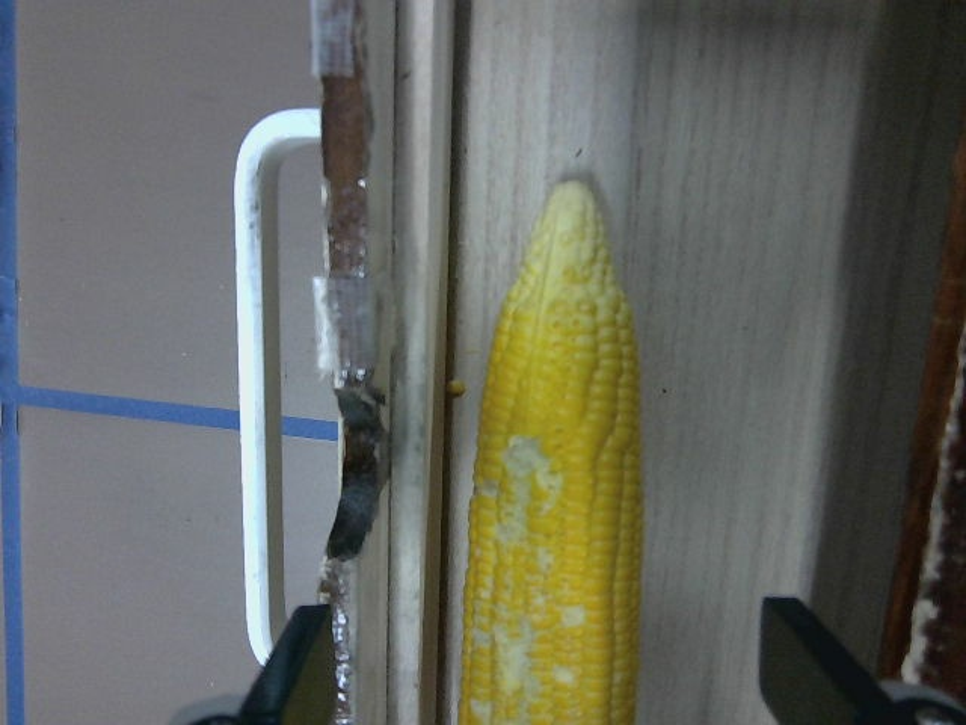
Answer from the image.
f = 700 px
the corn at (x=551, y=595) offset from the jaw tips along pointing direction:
2 cm
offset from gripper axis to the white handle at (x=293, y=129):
Left: 6 cm; up: 12 cm
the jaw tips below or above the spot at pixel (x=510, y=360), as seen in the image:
Below
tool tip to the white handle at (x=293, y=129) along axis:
3 cm
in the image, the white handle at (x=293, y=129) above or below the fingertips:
Above
